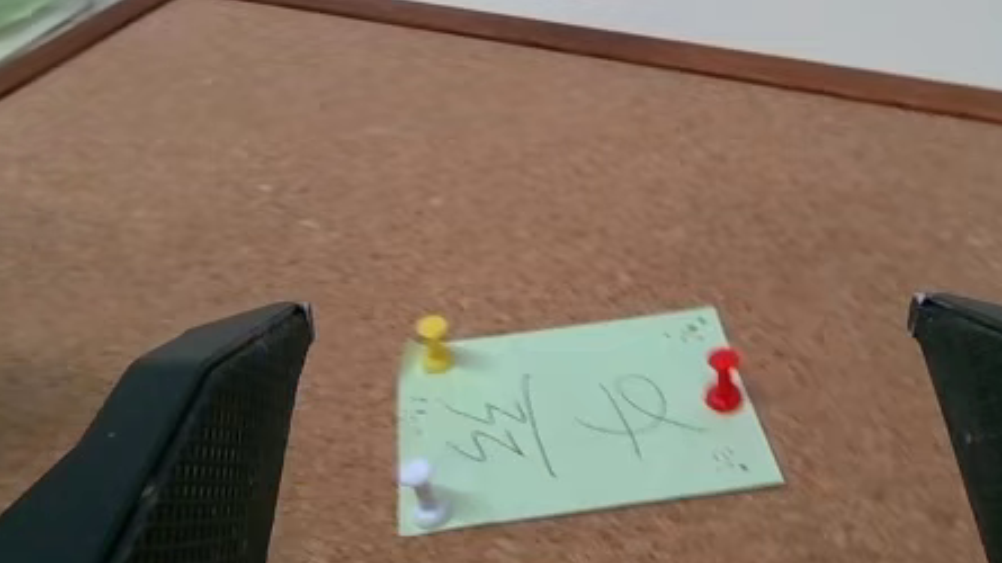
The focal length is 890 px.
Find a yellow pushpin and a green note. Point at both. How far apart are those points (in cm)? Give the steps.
Yellow pushpin: at (433, 327), depth ≈ 19.5 cm
Green note: at (573, 417), depth ≈ 18.6 cm
Offset across the image ≈ 3.5 cm
Depth offset = 19.5 - 18.6 = 0.9 cm
Total distance = √(offset across the image² + depth offset²) = √(3.5² + 0.9²) = 3.6 cm
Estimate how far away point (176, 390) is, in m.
0.074
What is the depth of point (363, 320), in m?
0.213
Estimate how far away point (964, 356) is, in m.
0.089
